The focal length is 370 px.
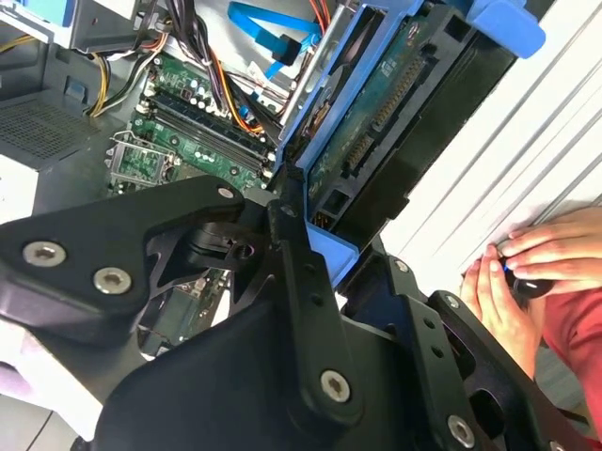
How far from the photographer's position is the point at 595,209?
0.432 m

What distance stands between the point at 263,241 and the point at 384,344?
47 mm

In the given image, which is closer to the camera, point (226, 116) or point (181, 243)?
point (181, 243)

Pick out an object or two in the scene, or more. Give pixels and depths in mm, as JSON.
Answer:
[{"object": "disk", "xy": [376, 123], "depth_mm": 120}]

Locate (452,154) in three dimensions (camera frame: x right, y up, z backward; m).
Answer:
(0.176, 0.078, -0.427)

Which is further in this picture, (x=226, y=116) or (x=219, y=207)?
(x=226, y=116)

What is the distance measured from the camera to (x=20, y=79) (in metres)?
0.378

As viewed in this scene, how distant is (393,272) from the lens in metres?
0.121

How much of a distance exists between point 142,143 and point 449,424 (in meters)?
0.433

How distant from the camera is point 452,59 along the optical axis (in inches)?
4.18

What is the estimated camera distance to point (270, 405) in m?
0.064

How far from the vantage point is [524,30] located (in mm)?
97

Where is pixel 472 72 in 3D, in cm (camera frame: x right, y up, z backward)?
(5.0, 4.3, -10.7)

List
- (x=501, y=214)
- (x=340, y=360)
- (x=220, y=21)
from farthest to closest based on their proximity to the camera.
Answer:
(x=501, y=214), (x=220, y=21), (x=340, y=360)

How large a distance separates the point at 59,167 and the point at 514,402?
1.207 ft

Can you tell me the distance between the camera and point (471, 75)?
0.107m

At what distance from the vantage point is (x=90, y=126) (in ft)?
1.284

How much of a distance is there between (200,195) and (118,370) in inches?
2.05
